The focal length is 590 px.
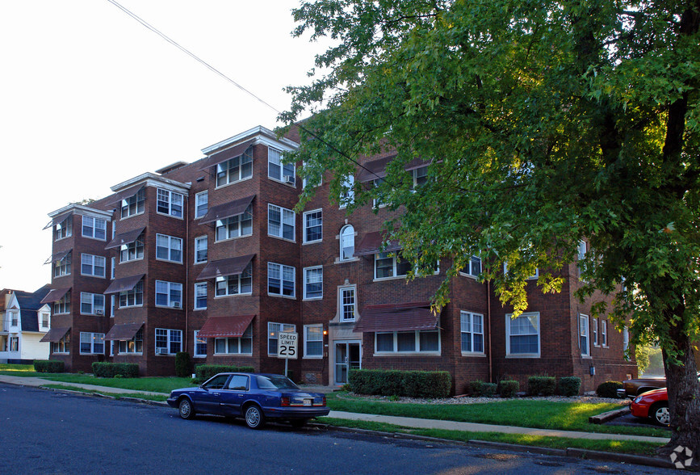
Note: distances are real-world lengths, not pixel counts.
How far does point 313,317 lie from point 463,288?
9.33 m

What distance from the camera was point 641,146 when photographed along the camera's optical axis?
38.7 ft

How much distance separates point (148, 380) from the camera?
95.7 feet

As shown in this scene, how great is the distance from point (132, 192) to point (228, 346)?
12.4m

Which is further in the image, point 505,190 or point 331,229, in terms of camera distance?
point 331,229

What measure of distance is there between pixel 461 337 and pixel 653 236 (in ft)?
44.1

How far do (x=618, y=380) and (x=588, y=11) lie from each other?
2214 centimetres

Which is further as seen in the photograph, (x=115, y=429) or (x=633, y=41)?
(x=115, y=429)

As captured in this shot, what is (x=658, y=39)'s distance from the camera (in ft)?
34.5

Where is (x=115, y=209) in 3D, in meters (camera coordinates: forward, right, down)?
(44.09, -17.69, -2.10)

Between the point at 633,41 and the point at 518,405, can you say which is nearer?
the point at 633,41

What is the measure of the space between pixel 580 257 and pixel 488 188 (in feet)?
54.7

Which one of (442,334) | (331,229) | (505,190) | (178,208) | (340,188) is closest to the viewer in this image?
(505,190)

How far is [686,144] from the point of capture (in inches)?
450

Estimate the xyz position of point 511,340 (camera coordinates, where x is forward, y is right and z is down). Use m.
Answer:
(24.31, 6.71, 4.27)

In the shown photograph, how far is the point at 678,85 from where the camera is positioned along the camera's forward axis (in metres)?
8.89

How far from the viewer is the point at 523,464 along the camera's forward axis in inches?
406

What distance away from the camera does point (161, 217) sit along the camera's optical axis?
115 ft

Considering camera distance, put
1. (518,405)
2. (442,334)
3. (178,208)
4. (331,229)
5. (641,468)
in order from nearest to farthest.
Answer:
1. (641,468)
2. (518,405)
3. (442,334)
4. (331,229)
5. (178,208)

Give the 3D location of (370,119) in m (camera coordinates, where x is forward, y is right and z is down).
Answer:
(13.31, 0.46, -2.67)

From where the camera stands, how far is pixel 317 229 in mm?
30406

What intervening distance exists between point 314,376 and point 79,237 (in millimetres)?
23764

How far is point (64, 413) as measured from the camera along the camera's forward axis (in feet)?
53.4
